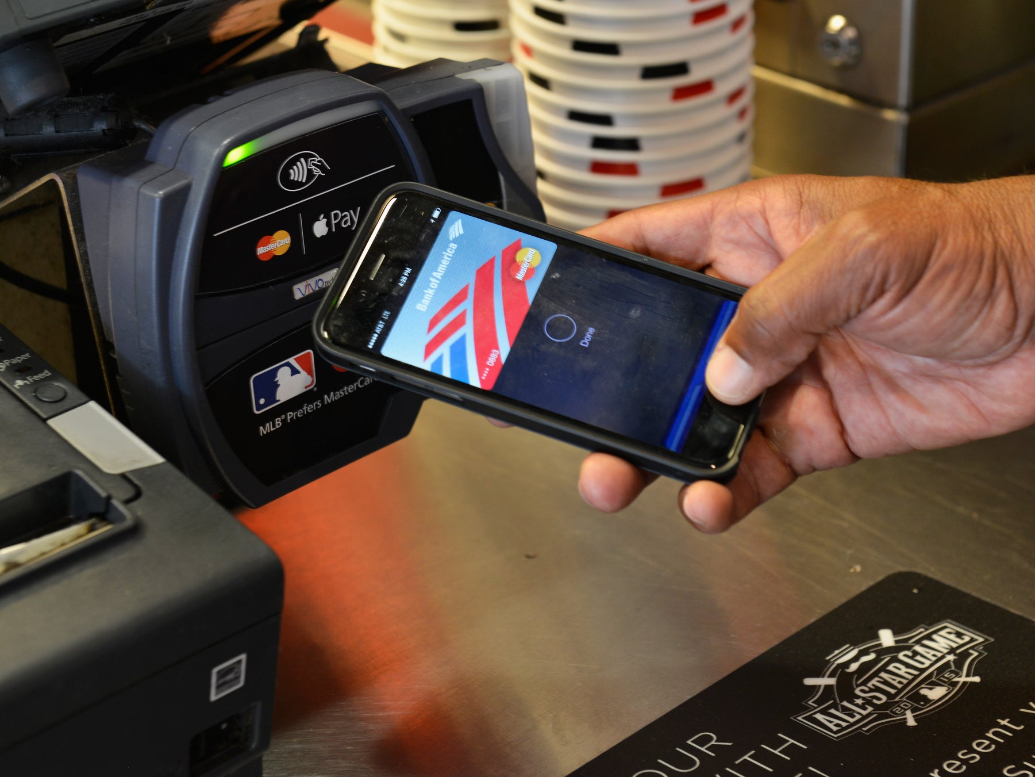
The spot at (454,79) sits 56.6 cm from the camera.
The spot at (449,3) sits 80.5 cm from the camera.
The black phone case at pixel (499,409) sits 53.6 cm from the camera.
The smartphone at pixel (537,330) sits 55.6 cm from the camera.
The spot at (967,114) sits 83.8 cm from the camera.
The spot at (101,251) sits 51.2 cm from the camera.
